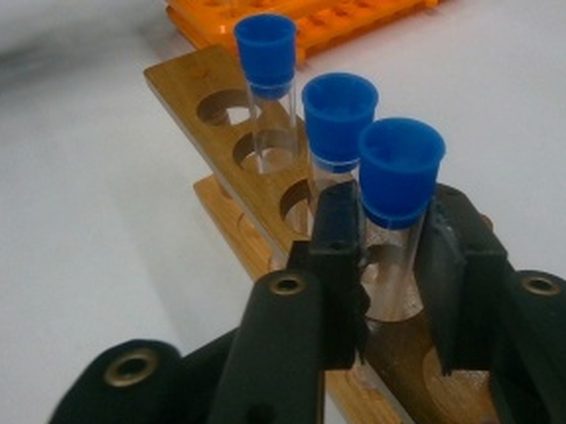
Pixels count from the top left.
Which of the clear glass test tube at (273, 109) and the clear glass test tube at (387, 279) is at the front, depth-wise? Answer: clear glass test tube at (387, 279)
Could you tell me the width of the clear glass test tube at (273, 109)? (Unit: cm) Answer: 1.3
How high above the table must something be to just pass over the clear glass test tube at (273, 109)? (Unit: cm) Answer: 10.9
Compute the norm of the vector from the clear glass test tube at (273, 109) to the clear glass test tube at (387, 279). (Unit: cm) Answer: 5.9
